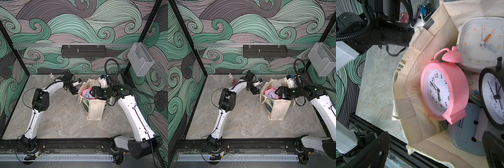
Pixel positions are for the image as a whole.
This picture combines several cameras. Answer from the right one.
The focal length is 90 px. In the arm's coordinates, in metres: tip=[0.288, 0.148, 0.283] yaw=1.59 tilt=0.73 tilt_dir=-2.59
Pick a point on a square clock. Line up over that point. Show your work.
Square clock: pixel (485, 42)
Spot straight below the gripper: (452, 121)
Error right in the image ≈ 0.059 m
Error up in the image ≈ 0.130 m
Image right, in the arm's axes = (cos(yaw), sin(yaw)) = (cos(1.59), sin(1.59)) = (-0.019, 1.000)
Image up, in the arm's axes = (-sin(yaw), cos(yaw)) = (-1.000, -0.019)
Move = error right × image right + error up × image up = 0.059 × (-0.019, 1.000) + 0.130 × (-1.000, -0.019) = (-0.131, 0.057) m
Target = tip + move = (0.288, 0.148) + (-0.131, 0.057) = (0.157, 0.205) m
Distance to move = √((-0.131)² + 0.057²) = 0.143 m
Lined up to begin with (within 0.02 m)? 0.143 ≥ 0.02, so no
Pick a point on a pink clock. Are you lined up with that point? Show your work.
Pink clock: pixel (442, 93)
Spot straight below the gripper: (452, 121)
Error right in the image ≈ -0.020 m
Error up in the image ≈ 0.045 m
Image right, in the arm's axes = (cos(yaw), sin(yaw)) = (cos(1.59), sin(1.59)) = (-0.019, 1.000)
Image up, in the arm's axes = (-sin(yaw), cos(yaw)) = (-1.000, -0.019)
Move = error right × image right + error up × image up = -0.020 × (-0.019, 1.000) + 0.045 × (-1.000, -0.019) = (-0.045, -0.021) m
Target = tip + move = (0.288, 0.148) + (-0.045, -0.021) = (0.243, 0.127) m
Distance to move = √((-0.045)² + (-0.021)²) = 0.050 m
Lined up (within 0.02 m)? 0.050 ≥ 0.02, so no
